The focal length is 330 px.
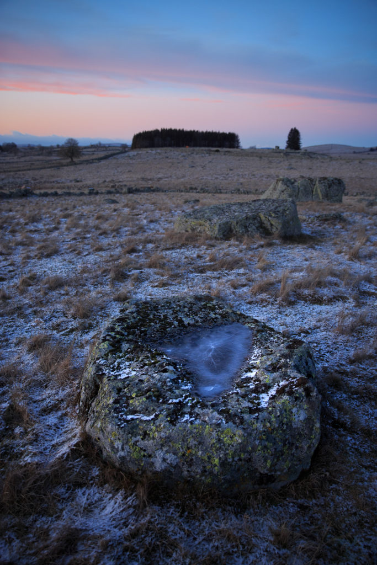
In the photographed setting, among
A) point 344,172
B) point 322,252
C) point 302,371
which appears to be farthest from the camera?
point 344,172

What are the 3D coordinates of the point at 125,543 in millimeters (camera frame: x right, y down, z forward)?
(-418, 1735, 2186)

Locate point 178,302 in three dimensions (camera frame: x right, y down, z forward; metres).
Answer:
(-0.14, 0.27, 4.52)

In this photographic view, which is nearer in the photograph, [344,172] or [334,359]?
[334,359]

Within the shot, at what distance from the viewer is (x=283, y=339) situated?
3.51 m

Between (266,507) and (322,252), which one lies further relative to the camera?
(322,252)

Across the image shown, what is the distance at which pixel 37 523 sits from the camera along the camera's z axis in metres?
2.32

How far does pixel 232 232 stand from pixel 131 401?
24.6ft

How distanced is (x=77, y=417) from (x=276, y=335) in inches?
88.7

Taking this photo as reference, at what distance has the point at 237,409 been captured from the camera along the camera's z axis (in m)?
2.64

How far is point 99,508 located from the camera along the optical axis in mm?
2432

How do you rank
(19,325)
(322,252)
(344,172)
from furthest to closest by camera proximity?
(344,172) → (322,252) → (19,325)

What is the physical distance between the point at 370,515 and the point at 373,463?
1.65 ft

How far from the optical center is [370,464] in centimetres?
274

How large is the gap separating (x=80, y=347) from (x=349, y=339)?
3.67 metres

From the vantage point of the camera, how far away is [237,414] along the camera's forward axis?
260cm

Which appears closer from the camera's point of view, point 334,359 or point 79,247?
point 334,359

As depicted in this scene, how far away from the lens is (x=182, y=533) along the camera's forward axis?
88.5 inches

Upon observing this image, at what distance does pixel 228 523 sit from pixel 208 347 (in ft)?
5.43

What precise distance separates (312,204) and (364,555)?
13.9 metres

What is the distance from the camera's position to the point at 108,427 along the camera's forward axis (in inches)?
106

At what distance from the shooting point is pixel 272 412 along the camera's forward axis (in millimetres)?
2604

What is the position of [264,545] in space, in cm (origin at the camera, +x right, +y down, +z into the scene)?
(50, 174, 218)
